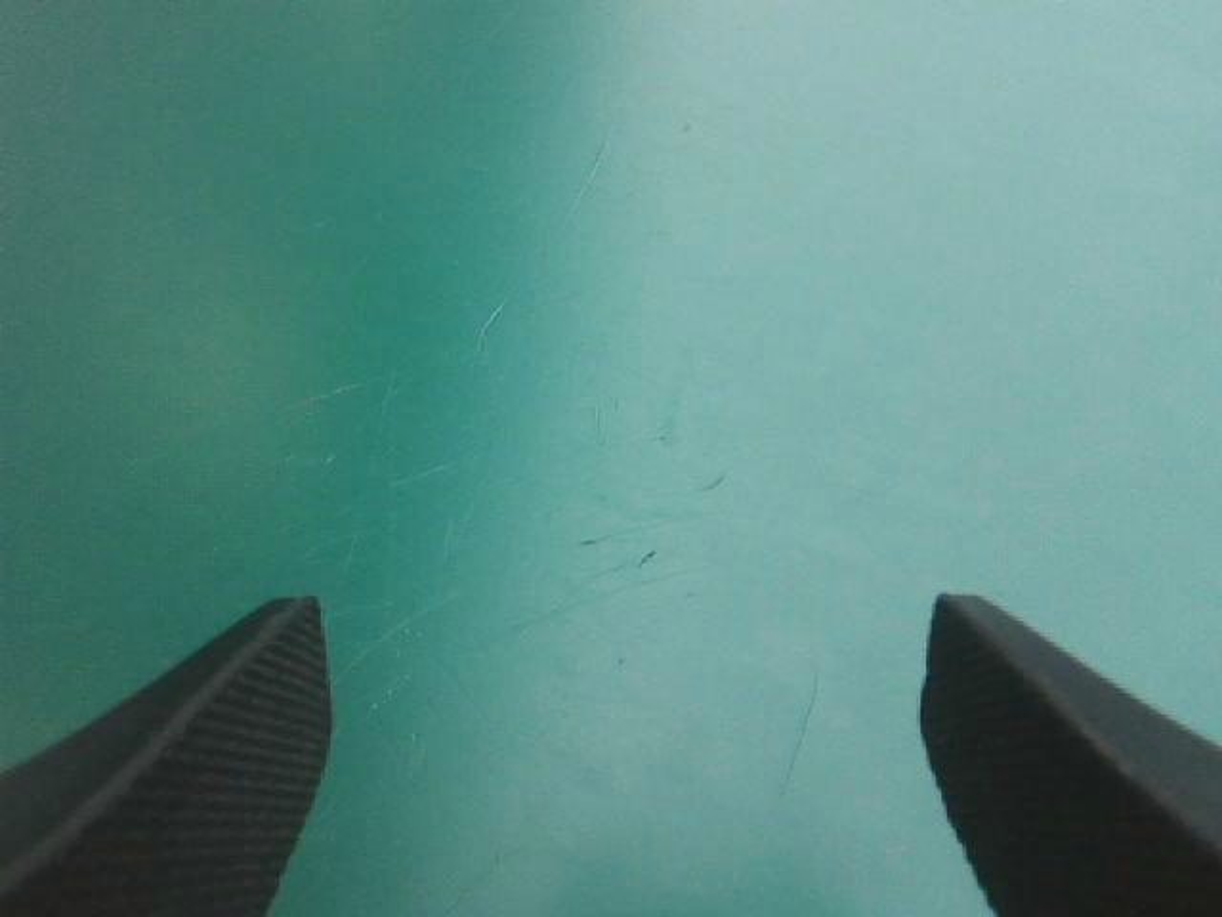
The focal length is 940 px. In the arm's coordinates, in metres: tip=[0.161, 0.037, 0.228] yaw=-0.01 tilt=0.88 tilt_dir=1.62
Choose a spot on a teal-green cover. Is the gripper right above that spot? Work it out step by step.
Teal-green cover: at (611, 285)
Spot straight below the gripper: (644, 814)
Gap right in the image ≈ -0.012 m
Gap up in the image ≈ 0.176 m
Image right, in the arm's axes = (cos(yaw), sin(yaw)) = (cos(-0.01), sin(-0.01)) = (1.000, -0.010)
Image up, in the arm's axes = (-sin(yaw), cos(yaw)) = (0.010, 1.000)
Move = gap right * image right + gap up * image up = -0.012 * (1.000, -0.010) + 0.176 * (0.010, 1.000) = (-0.010, 0.176) m
Goal = tip + move = (0.161, 0.037) + (-0.010, 0.176) = (0.151, 0.213) m
Length of the move = sqrt((-0.010)^2 + 0.176^2) = 0.176 m
Lined up (within 0.02 m)? 0.176 >= 0.02, so no
